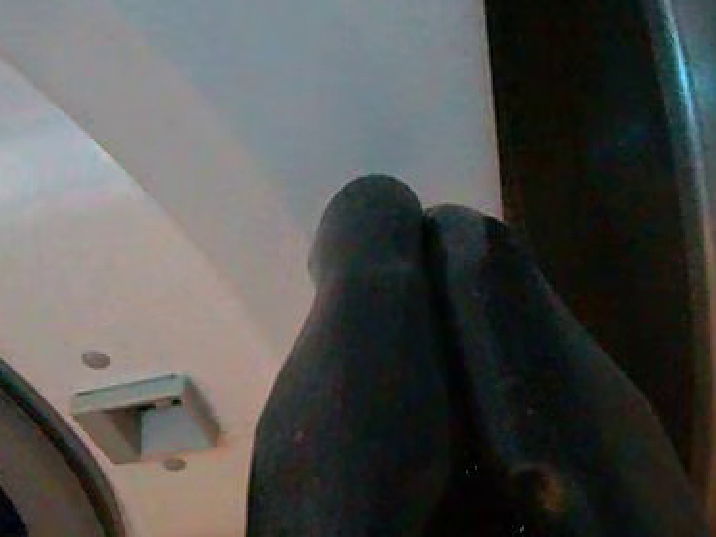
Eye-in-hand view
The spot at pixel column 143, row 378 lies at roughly 0.196 meters from the camera.
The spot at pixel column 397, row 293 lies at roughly 0.070 meters from the camera.
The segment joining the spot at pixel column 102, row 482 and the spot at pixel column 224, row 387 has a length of 0.066 meters.
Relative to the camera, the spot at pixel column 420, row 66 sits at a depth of 0.150 meters.
